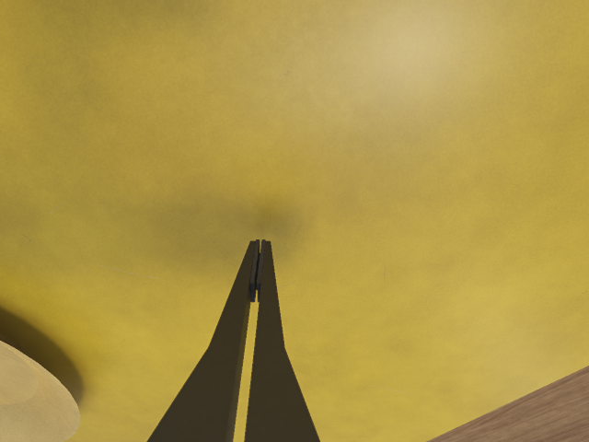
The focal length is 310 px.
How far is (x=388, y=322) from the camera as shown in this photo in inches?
7.35

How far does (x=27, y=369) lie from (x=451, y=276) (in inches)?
11.13

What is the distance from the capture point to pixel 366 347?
7.88 inches

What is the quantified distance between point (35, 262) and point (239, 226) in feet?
0.382

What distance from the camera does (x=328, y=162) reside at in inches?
5.22

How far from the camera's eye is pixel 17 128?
0.415ft

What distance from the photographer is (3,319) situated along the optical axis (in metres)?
0.193

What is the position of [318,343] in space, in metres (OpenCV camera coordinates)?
(0.016, 0.077, 0.199)

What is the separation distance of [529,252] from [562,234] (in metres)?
0.016

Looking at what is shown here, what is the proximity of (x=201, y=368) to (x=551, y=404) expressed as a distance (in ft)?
8.332

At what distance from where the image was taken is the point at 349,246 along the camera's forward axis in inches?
6.16

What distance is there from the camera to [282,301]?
17.9 centimetres

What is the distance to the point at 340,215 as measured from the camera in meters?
0.147

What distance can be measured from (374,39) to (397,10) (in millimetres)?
10

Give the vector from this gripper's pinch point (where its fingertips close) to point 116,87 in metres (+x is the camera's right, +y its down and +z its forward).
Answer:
(-0.053, -0.063, -0.021)

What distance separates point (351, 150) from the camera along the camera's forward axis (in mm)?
130

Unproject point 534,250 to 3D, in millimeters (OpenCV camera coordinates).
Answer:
(118, 15, 156)

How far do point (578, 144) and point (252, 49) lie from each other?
132mm

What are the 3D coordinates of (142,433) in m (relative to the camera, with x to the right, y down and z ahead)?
(-0.134, 0.187, 0.272)
